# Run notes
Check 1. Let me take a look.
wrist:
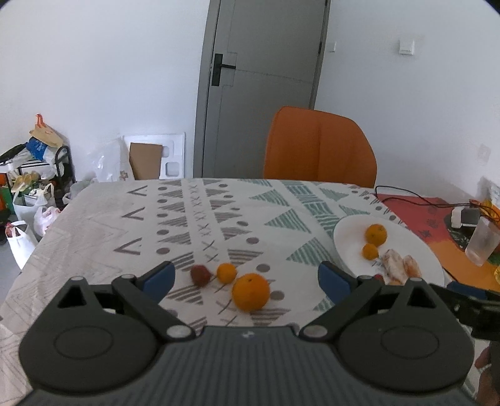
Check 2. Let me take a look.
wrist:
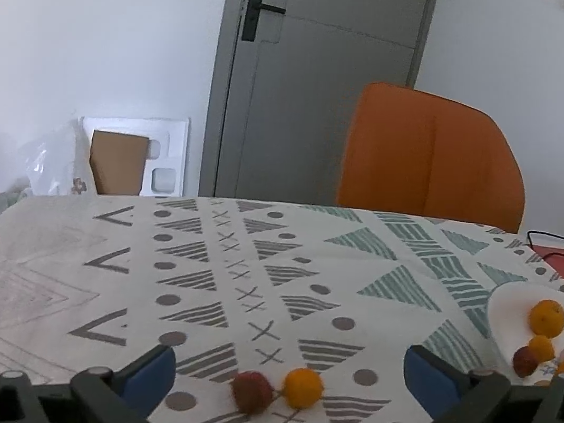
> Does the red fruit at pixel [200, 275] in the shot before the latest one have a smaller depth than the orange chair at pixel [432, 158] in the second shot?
yes
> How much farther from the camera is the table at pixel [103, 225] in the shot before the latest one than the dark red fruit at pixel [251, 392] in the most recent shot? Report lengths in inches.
4.1 inches
